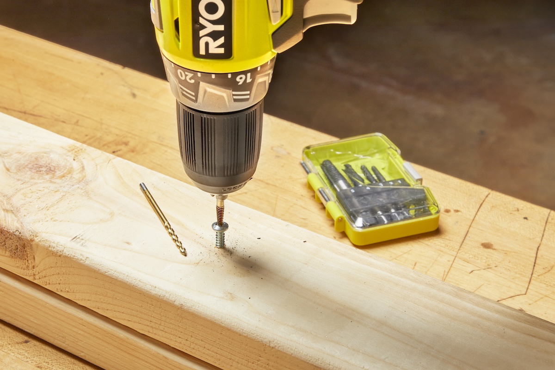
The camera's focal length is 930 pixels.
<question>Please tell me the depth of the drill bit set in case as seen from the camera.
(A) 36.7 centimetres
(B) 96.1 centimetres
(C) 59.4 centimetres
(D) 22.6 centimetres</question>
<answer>(C) 59.4 centimetres</answer>
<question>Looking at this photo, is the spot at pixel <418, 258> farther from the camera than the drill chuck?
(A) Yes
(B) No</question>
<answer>(A) Yes</answer>
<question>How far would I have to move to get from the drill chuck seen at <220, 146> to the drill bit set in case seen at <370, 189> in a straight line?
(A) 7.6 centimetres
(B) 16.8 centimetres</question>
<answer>(B) 16.8 centimetres</answer>
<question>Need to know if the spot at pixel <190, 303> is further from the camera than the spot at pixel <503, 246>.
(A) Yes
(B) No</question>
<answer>(B) No</answer>
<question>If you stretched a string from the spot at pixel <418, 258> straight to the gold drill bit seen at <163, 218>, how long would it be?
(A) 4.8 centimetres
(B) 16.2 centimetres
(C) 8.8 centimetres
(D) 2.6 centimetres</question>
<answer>(B) 16.2 centimetres</answer>
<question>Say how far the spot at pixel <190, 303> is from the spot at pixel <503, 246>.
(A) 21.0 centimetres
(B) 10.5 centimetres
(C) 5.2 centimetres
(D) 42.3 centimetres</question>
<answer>(A) 21.0 centimetres</answer>
